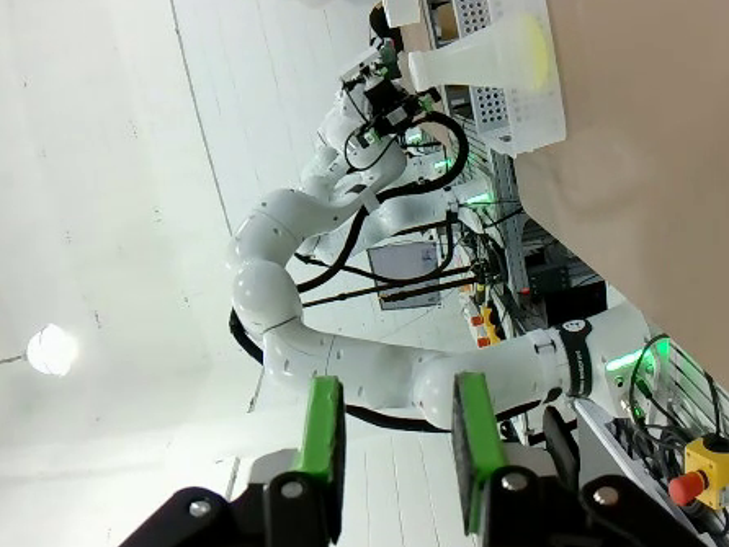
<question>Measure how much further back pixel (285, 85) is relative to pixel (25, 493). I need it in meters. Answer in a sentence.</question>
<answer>Depth difference is 0.91 m.</answer>
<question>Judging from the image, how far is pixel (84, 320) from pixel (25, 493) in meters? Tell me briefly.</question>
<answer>Just about 1.72 m.</answer>
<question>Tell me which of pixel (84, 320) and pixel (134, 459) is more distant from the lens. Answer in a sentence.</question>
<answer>Pixel (84, 320) sits farther back.</answer>
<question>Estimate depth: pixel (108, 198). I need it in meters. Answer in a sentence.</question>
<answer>Its depth is about 4.45 m.</answer>
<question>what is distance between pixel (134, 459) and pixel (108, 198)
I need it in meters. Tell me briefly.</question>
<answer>approx 2.07 m</answer>
